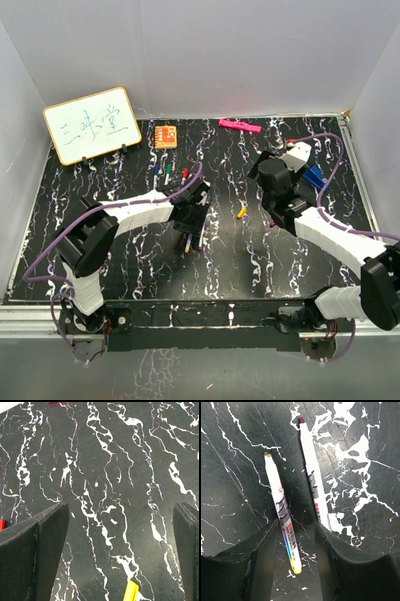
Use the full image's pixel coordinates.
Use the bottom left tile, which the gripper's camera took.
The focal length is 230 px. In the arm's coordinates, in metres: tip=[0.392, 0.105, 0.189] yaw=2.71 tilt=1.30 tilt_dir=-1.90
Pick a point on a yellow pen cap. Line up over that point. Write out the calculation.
Yellow pen cap: pixel (130, 598)
Going straight down, the gripper lands at: (166, 541)
Error right in the image ≈ -0.048 m
Error up in the image ≈ -0.067 m
Image right, in the arm's axes = (cos(yaw), sin(yaw)) = (cos(2.71), sin(2.71)) = (-0.908, 0.418)
Image up, in the arm's axes = (-sin(yaw), cos(yaw)) = (-0.418, -0.908)
Move = error right * image right + error up * image up = -0.048 * (-0.908, 0.418) + (-0.067) * (-0.418, -0.908) = (0.072, 0.041) m
Goal = tip + move = (0.392, 0.105) + (0.072, 0.041) = (0.464, 0.146) m
Length of the move = sqrt(0.072^2 + 0.041^2) = 0.083 m
Lined up before the move (within 0.02 m)? 0.083 >= 0.02, so no
